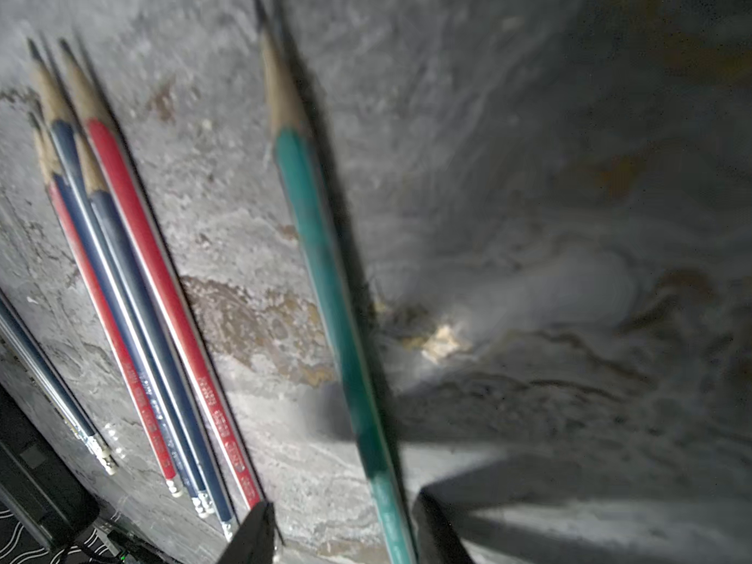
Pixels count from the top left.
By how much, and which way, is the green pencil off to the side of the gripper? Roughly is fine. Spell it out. Left eleven millimetres
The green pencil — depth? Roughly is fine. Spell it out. Sixty-two millimetres
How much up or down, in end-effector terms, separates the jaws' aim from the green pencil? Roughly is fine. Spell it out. Up eighty-seven millimetres
